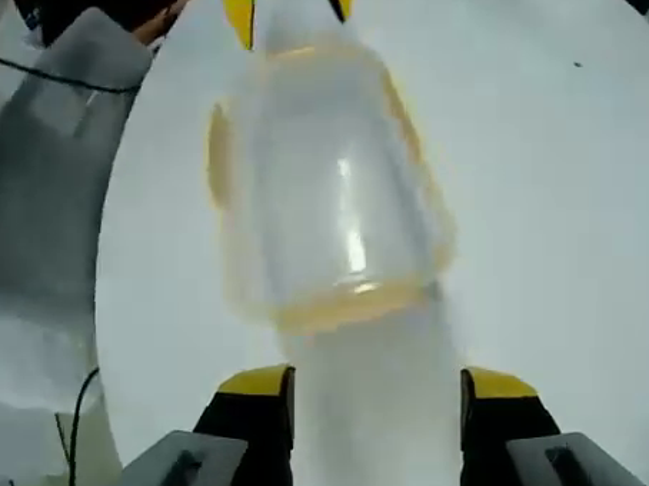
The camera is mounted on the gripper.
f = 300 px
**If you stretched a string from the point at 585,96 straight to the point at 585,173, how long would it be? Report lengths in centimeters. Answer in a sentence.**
It comes to 12.5 centimeters.

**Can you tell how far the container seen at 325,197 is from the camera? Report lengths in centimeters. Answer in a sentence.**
The camera is 22.4 centimeters from the container seen at 325,197.

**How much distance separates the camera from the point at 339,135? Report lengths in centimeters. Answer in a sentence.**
It's roughly 24.2 centimeters from the lens.

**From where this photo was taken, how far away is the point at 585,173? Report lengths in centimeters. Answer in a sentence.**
I'd say 18.9 centimeters.

